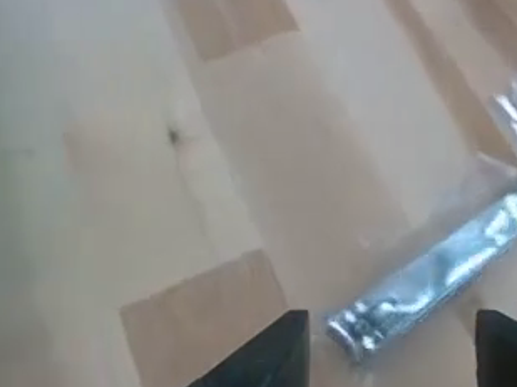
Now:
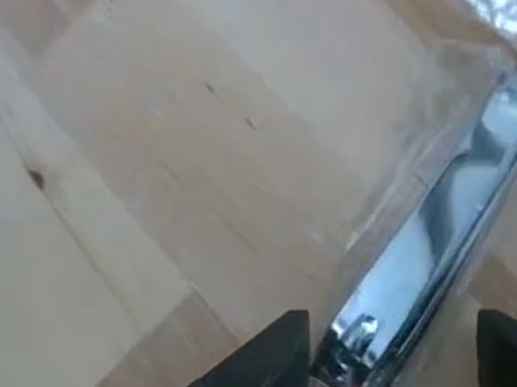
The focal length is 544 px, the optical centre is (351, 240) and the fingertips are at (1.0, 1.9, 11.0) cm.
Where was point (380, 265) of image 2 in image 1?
[401, 276]
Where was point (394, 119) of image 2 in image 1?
[439, 188]
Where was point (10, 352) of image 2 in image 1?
[104, 248]
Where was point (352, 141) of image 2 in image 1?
[407, 191]
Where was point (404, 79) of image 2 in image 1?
[451, 167]
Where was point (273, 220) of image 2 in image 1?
[338, 221]
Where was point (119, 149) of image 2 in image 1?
[241, 140]
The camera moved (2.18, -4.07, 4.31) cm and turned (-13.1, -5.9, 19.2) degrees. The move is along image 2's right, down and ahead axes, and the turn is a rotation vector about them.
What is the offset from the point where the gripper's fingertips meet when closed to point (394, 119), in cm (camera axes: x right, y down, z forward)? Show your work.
In image 1: (439, 188)
Lens distortion: small
Corrected for the turn = (439, 188) rotated by (13.1, 5.9, -19.2) degrees = (458, 18)
Disparity in y = 18 - 119 = -101 px
Pixels from centre = 18 - 240 = -222 px
Depth = (focal length * move down - pixels from centre * move ahead) / disparity = (544 * (-4.07) - (-222) * 4.31) / (-101) = (-2214.08 - (-956.82)) / (-101) = -1257.26 / (-101) = 12.4 cm
Right of the camera = (x - centre x) * depth / focal length = (394 - 351) * 12.4 / 544 = 1.0 cm
Down from the camera = (y - centre y) * depth / focal length = (119 - 240) * 12.4 / 544 = -2.8 cm
From the fingertips = (right, down, depth) - fingertips = (1.0, -2.8, 12.4) - (1.0, 1.9, 11.0) = (0.0, -4.7, 1.4) cm
If I closed now, would that point be between the fingertips? no
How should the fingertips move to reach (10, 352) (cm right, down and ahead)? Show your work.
In image 1: (104, 248)
Lens distortion: small
Corrected for the turn = (104, 248) rotated by (13.1, 5.9, -19.2) degrees = (162, 196)
Disparity in y = 196 - 352 = -156 px
Pixels from centre = 196 - 240 = -44 px
Depth = (focal length * move down - pixels from centre * move ahead) / disparity = (544 * (-4.07) - (-44) * 4.31) / (-156) = (-2214.08 - (-189.64)) / (-156) = -2024.44 / (-156) = 13.0 cm
Right of the camera = (x - centre x) * depth / focal length = (10 - 351) * 13.0 / 544 = -8.1 cm
Down from the camera = (y - centre y) * depth / focal length = (352 - 240) * 13.0 / 544 = 2.7 cm
From the fingertips = (right, down, depth) - fingertips = (-8.1, 2.7, 13.0) - (1.0, 1.9, 11.0) = (-9.1, 0.8, 2.0) cm
If I closed now, would that point be between the fingertips? no
